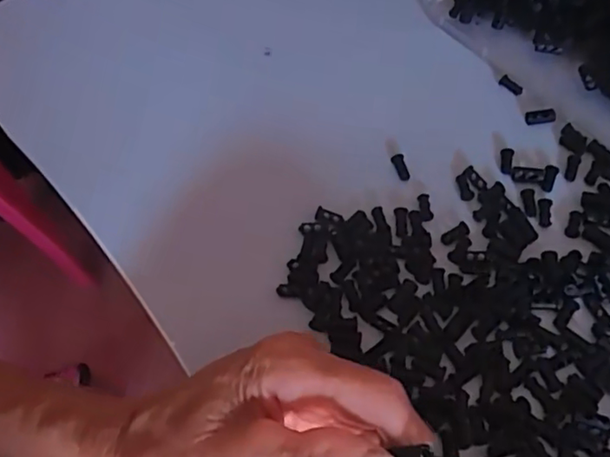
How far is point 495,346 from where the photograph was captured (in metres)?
0.289

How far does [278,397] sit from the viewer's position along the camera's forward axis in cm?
22.1

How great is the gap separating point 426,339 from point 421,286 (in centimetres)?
2.9

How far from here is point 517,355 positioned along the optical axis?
11.28 inches

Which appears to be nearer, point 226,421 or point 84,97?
point 226,421

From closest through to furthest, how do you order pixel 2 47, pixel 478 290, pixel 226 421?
pixel 226 421, pixel 478 290, pixel 2 47

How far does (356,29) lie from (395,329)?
26.8 cm

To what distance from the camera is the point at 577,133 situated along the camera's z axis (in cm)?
34.9

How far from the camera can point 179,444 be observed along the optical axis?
21.8cm

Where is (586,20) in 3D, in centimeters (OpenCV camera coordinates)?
(19.8, -14.6, 37.4)

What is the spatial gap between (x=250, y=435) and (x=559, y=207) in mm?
218

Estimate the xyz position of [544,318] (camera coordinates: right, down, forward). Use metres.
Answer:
(0.124, 0.046, 0.293)

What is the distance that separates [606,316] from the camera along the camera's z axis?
29.0 centimetres

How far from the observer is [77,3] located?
18.51 inches

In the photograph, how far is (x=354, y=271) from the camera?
0.312 m

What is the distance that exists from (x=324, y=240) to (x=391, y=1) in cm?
22.2

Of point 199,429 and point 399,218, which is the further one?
point 399,218

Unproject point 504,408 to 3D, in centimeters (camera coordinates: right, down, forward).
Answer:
(9.5, 8.4, 27.5)

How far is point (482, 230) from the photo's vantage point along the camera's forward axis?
321mm

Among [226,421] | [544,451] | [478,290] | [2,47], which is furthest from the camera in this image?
[2,47]

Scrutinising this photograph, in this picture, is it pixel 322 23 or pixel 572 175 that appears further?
pixel 322 23

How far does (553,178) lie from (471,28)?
0.137 metres

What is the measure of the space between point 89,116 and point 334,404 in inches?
14.42
